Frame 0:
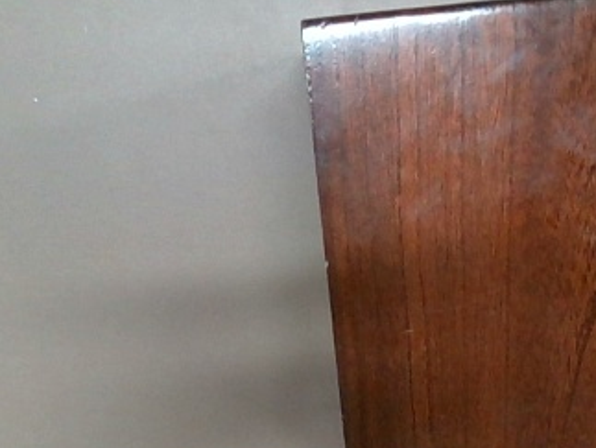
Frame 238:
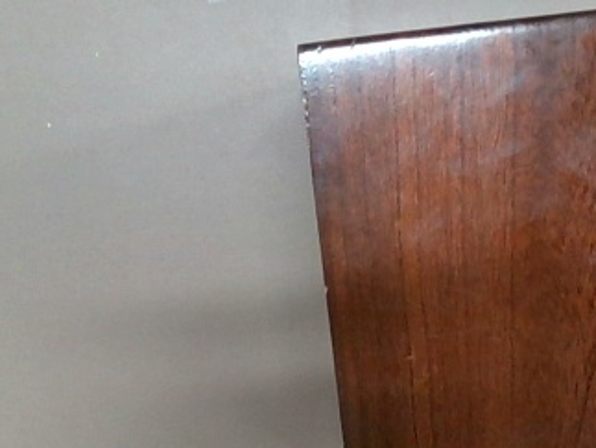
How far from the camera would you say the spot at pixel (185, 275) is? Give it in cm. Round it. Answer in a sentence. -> It's 56 cm away.
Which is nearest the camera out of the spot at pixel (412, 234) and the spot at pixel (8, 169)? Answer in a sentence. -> The spot at pixel (412, 234) is closest.
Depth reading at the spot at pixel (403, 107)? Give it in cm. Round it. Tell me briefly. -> Close to 33 cm.
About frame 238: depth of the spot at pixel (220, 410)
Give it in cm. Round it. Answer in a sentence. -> I'd say 57 cm.
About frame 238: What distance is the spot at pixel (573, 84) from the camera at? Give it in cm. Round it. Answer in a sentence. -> The depth is 32 cm.
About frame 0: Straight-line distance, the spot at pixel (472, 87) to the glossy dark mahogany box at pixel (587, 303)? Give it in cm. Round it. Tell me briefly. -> Approximately 12 cm.
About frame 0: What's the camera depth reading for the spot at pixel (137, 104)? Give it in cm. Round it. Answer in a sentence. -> The camera is 54 cm from the spot at pixel (137, 104).
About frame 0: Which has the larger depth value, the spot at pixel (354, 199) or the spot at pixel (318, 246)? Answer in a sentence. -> That's the spot at pixel (318, 246).
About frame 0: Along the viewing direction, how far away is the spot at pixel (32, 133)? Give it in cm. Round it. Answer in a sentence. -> The camera is 55 cm from the spot at pixel (32, 133).
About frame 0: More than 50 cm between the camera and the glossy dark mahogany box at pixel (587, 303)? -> No.
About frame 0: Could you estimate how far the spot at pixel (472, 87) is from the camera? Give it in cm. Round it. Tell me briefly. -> Close to 33 cm.
